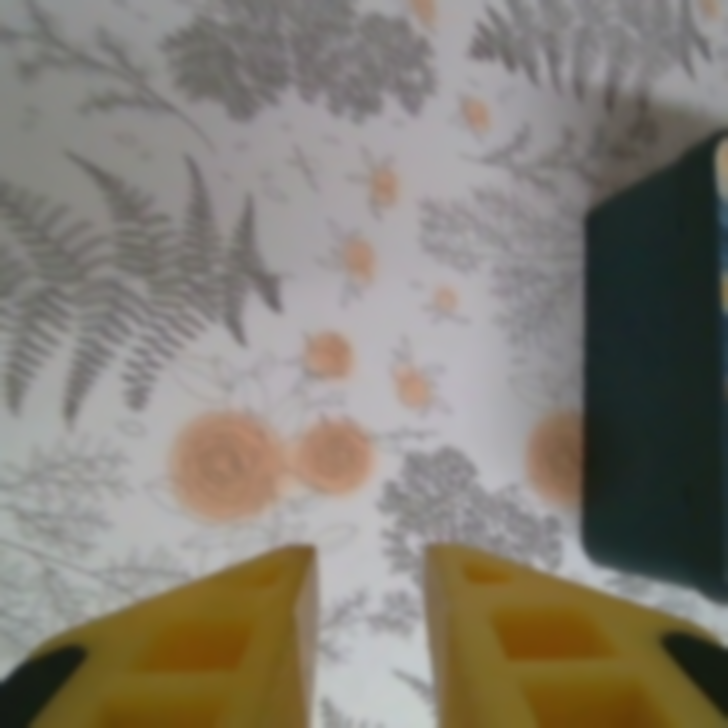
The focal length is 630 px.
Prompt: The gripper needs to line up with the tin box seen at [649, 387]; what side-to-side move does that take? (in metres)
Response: right by 0.110

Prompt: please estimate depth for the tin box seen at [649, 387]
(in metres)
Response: 0.246

